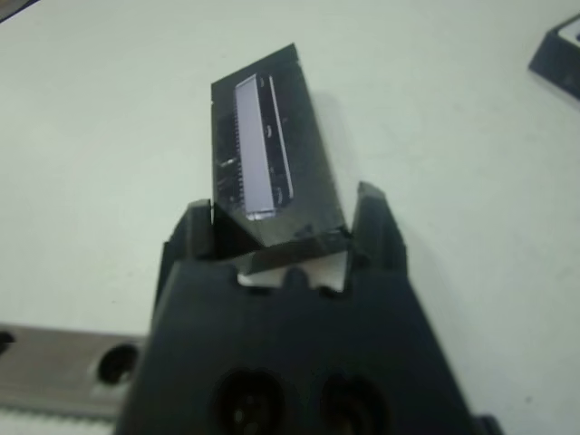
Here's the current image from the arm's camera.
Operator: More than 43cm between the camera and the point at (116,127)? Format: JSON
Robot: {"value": false}
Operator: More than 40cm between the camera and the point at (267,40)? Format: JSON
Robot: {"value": false}
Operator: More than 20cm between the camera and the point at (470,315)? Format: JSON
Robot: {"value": false}
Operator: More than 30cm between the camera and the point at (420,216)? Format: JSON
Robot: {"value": false}
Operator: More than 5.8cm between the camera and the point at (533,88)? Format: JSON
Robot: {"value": true}
